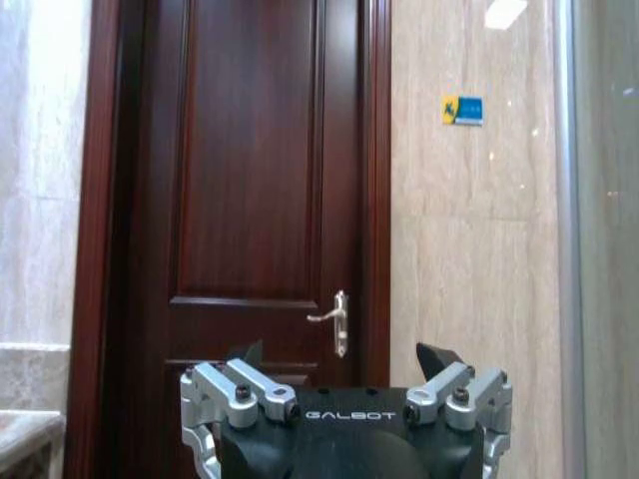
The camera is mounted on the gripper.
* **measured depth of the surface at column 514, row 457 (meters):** 0.836
